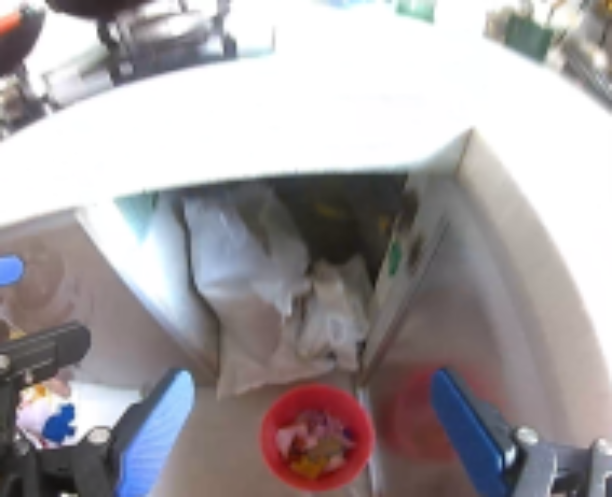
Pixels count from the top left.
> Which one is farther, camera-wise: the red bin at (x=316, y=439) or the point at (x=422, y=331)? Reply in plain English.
I think the red bin at (x=316, y=439).
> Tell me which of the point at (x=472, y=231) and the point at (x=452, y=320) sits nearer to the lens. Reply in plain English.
The point at (x=472, y=231) is closest.
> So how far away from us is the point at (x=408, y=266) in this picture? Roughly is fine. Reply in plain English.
It's about 40 cm away.
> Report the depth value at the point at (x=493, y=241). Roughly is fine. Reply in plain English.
Looks like 19 cm.
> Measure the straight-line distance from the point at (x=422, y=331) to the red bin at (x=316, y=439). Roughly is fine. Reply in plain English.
Looks like 43 cm.
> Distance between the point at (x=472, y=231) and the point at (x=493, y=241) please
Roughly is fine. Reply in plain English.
Close to 3 cm.
